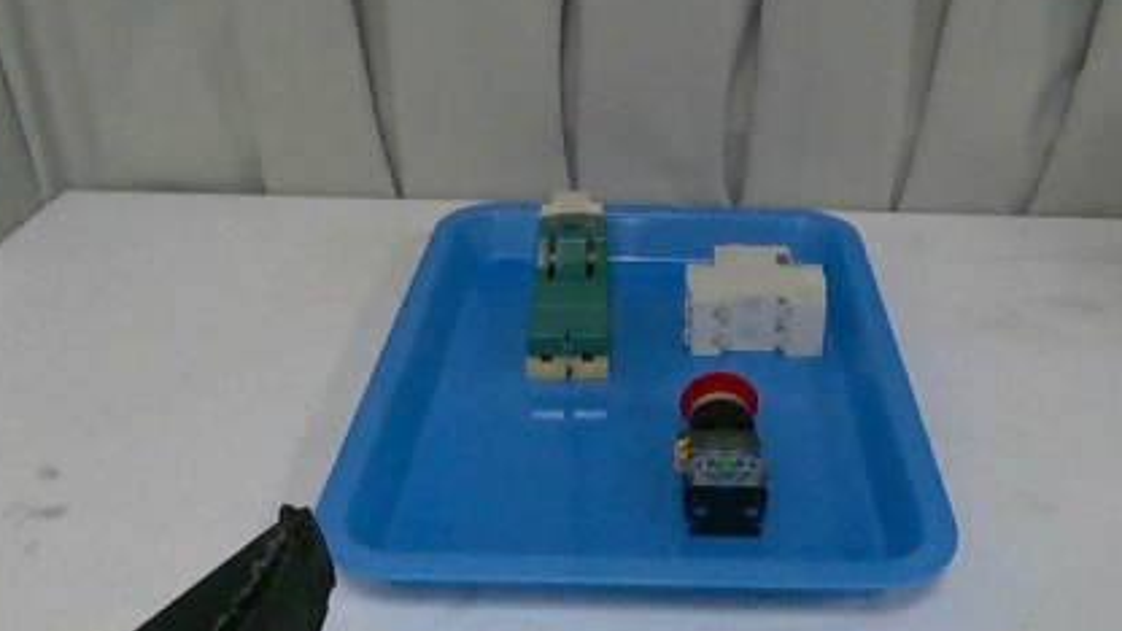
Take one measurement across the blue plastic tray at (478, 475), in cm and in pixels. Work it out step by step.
True size ≈ 26.1 cm
Edge pixels: (367, 392), (915, 404)
Size in the image = sqrt((915 - 367)^2 + (404 - 392)^2) = 548 px
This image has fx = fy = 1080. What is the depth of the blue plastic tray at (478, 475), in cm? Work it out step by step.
Depth = focal length * true size / size in the image = 1080 * 26.1 / 548 = 51.4 cm
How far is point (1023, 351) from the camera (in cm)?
61.2
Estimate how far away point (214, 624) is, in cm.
8.1
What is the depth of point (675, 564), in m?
0.427
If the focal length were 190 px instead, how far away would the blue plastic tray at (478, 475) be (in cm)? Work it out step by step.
Depth = focal length * true size / size in the image = 190 * 26.1 / 548 = 9.0 cm
